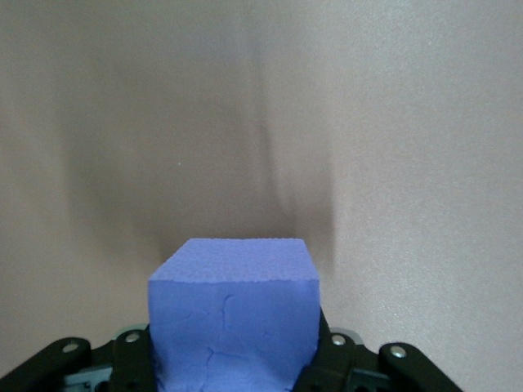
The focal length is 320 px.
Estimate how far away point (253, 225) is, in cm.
17.4
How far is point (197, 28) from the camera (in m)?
0.16
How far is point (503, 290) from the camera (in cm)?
16.1
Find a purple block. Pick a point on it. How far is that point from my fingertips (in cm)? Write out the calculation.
Where the fingertips would meet: pixel (244, 319), depth: about 16.4 cm
Purple block: pixel (234, 302), depth: about 10.8 cm
Forward = object depth - fingertip depth = 10.8 - 16.4 = -5.6 cm
Right of the fingertips: about 0.0 cm
Down from the fingertips: about -2.7 cm
Distance = sqrt(forward^2 + right^2 + down^2) = sqrt((-5.6)^2 + 0.0^2 + (-2.7)^2) = 6.2 cm
